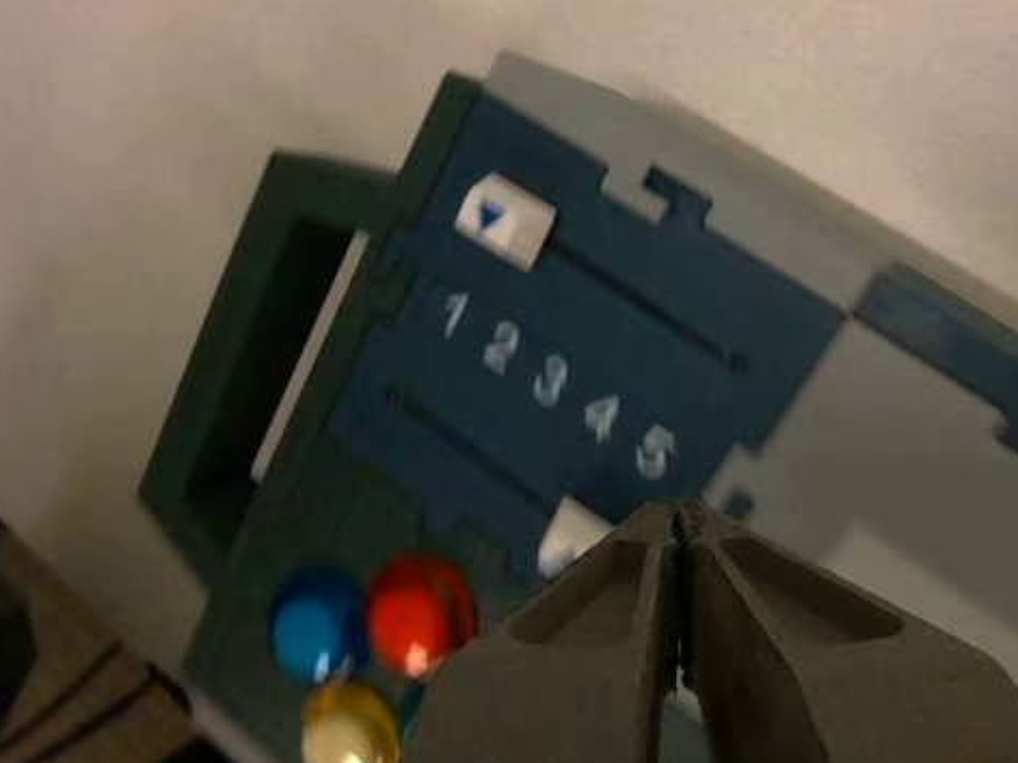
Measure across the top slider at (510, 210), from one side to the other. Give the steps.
Real size ≈ 1.6 cm
Edges: (489, 249), (523, 189)
Apparent size = √((523 − 489)² + (249 − 189)²) = 69 px
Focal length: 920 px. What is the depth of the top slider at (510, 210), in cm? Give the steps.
Depth = focal length × real size ÷ apparent size = 920 × 1.6 ÷ 69 = 21.3 cm
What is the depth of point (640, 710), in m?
0.08
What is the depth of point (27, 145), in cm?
38.8
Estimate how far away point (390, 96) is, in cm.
32.3
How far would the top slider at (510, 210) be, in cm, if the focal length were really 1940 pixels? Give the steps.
Depth = focal length × real size ÷ apparent size = 1940 × 1.6 ÷ 69 = 45.0 cm
